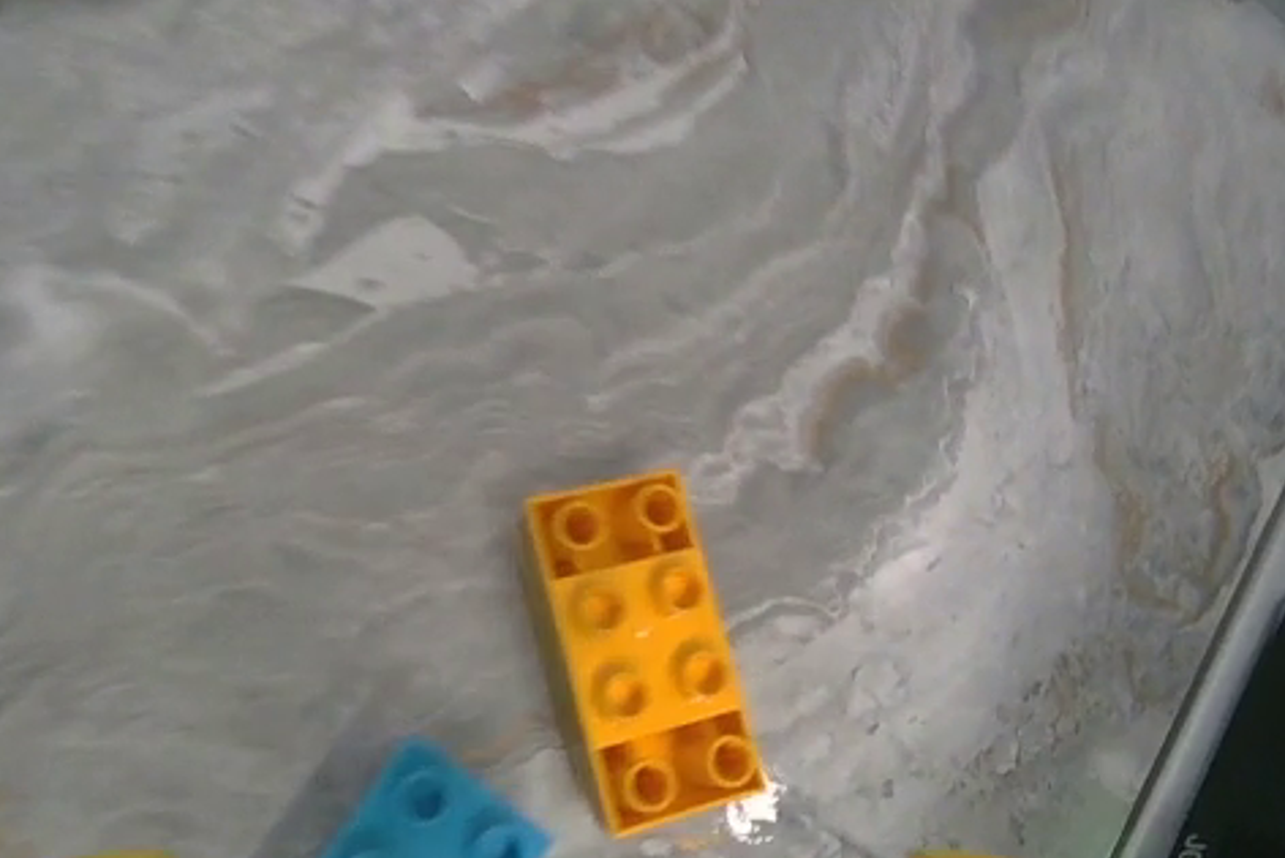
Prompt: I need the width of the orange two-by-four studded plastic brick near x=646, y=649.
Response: To fit around the orange two-by-four studded plastic brick near x=646, y=649, the fingers should spread 3.3 cm.

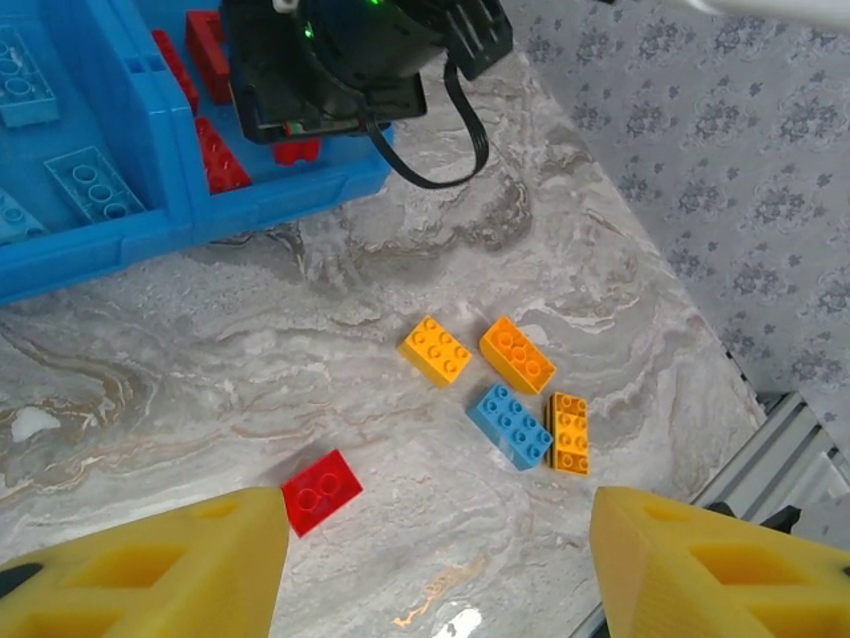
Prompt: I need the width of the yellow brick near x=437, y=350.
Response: To fit around the yellow brick near x=437, y=350, the fingers should spread 4.9 cm.

